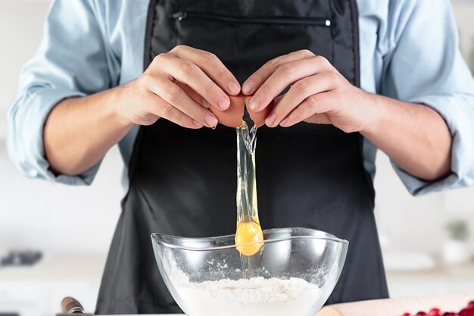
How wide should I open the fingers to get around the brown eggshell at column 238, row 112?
0.04 metres wide.
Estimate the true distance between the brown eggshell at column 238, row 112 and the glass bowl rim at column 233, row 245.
Looks like 0.18 metres.
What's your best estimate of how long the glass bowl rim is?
Best guess, 0.22 metres.
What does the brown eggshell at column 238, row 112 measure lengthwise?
It measures roughly 0.07 metres.
